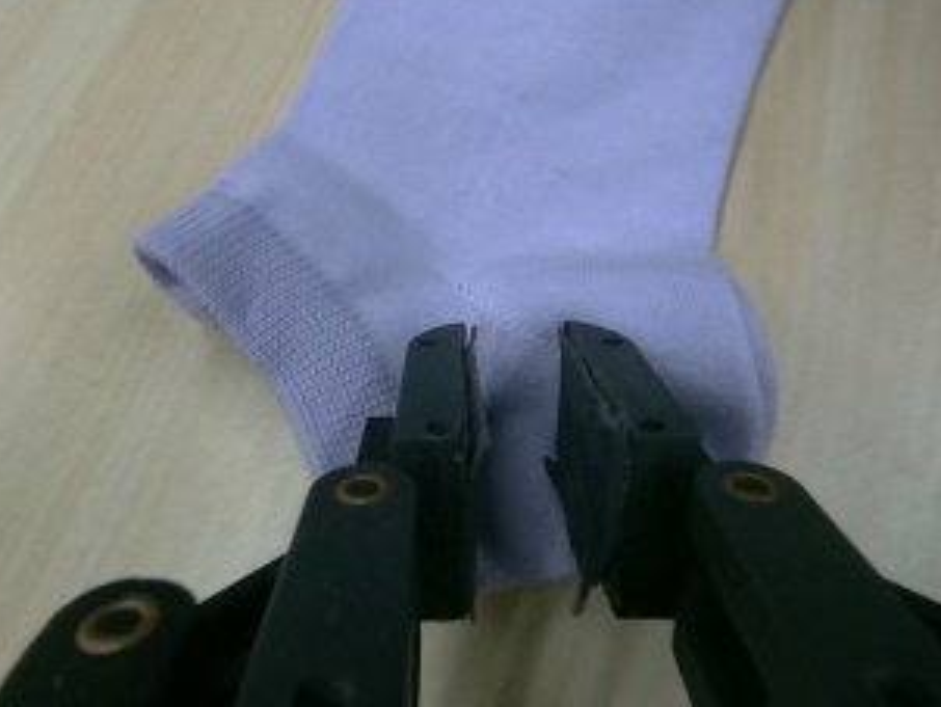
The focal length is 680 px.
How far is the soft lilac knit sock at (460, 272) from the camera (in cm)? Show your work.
Physical size ≈ 9.2 cm
Edge pixels: (151, 272), (724, 272)
Size in the image = 724 − 151 = 573 px
Distance = focal length × physical size ÷ size in the image = 680 × 9.2 ÷ 573 = 10.9 cm
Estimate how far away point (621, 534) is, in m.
0.073
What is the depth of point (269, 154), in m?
0.121
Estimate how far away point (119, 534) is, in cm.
11.6
